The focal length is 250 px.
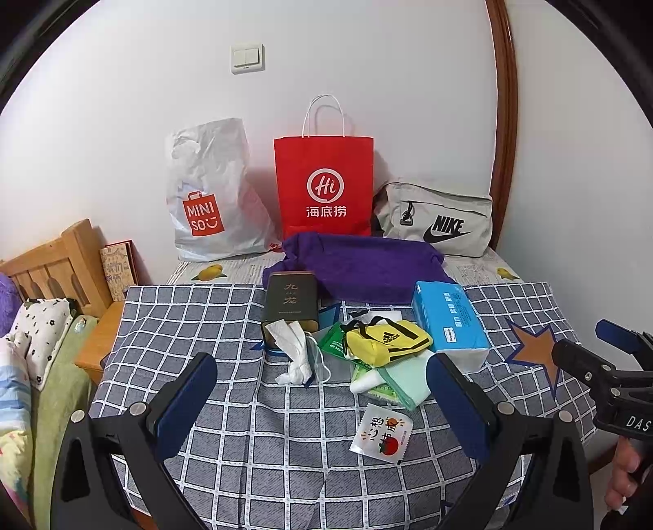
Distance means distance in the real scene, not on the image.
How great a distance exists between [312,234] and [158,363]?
0.44 metres

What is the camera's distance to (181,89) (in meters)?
0.46

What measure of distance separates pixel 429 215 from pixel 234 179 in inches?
18.31

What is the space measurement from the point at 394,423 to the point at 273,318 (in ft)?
0.68

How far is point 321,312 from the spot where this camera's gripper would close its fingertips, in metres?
0.30

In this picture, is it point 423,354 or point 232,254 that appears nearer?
point 423,354

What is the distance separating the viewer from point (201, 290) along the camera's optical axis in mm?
447

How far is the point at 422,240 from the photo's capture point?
0.59 m

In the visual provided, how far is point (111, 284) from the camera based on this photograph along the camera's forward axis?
692mm

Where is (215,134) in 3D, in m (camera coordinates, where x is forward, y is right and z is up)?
(0.397, -0.209, 0.292)

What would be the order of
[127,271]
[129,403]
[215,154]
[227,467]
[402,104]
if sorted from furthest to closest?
[127,271] > [402,104] > [215,154] > [129,403] > [227,467]

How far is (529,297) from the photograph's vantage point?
43.3 cm

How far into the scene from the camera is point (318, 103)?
1.776ft

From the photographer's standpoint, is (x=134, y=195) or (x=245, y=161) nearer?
(x=245, y=161)

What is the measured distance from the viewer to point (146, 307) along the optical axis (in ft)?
1.39

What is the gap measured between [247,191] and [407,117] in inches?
19.50

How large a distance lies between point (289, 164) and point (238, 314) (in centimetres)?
35.0

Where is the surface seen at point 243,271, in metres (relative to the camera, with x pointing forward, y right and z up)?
(0.542, -0.176, 0.025)

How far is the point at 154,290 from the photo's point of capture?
44.0 cm

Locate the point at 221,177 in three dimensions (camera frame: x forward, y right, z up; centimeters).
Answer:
(45.4, -20.7, 21.7)

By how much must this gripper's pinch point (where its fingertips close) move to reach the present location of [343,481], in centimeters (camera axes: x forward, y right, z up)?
(7.0, 2.3, -17.2)

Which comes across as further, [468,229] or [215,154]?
[468,229]

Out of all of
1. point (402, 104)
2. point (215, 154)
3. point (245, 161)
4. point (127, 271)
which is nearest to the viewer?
point (215, 154)

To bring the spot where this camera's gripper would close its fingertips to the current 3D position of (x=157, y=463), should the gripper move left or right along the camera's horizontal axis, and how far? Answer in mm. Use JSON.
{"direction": "left", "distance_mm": 43}

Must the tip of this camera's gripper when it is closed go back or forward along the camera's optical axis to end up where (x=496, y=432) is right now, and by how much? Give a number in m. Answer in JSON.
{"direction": "back", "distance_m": 0.077}

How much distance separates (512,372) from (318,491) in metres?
0.33

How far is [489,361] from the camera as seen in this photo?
1.044 ft
